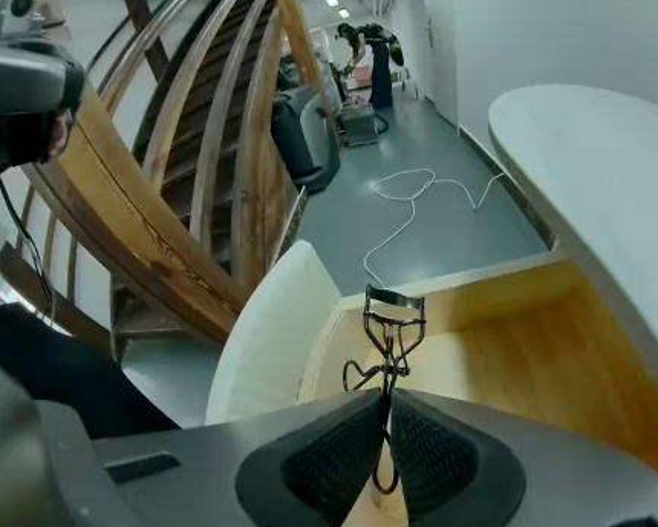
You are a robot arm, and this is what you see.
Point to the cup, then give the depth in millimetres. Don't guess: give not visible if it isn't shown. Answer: not visible
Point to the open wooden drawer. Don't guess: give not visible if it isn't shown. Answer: <551, 373>
